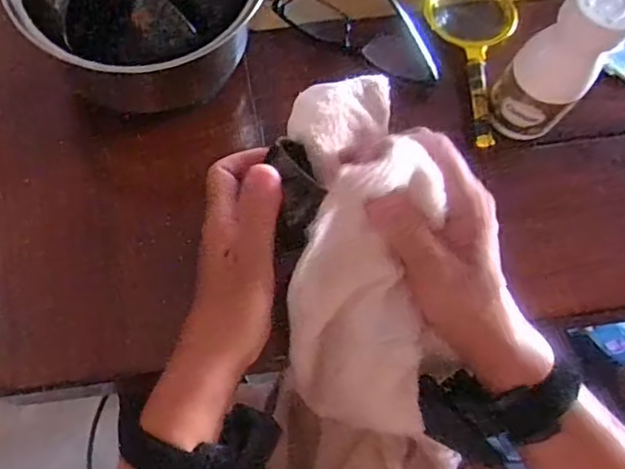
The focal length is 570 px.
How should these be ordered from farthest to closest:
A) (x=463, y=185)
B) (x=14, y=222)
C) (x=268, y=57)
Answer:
(x=268, y=57), (x=14, y=222), (x=463, y=185)

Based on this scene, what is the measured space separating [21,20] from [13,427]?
0.856 m

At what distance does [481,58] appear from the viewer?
0.461 m

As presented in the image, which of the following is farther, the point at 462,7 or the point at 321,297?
the point at 462,7

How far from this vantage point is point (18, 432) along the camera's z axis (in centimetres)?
94.5

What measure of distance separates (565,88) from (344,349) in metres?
0.219

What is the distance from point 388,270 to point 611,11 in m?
0.191

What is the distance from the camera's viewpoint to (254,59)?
46.1 cm

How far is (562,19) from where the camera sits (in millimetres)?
377

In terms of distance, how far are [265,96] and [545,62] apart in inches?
7.73

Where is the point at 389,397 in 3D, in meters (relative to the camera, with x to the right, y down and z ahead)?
(0.044, 0.098, 0.350)

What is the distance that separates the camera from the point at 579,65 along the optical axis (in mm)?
386

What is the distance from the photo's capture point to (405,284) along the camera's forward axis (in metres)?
0.337

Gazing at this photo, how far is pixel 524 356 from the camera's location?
34.7 cm

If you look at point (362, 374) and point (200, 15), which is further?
point (200, 15)

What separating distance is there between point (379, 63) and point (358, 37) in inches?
1.04

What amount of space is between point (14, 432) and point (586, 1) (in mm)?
1020

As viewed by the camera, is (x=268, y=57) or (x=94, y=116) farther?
(x=268, y=57)

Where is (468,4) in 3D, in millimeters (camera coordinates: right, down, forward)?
(116, -176, 482)

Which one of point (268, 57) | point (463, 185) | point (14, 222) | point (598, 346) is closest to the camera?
point (463, 185)

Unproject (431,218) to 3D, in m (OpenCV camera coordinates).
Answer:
(0.060, -0.008, 0.317)

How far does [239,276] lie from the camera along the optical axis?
31.4 cm

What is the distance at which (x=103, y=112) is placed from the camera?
0.415 meters
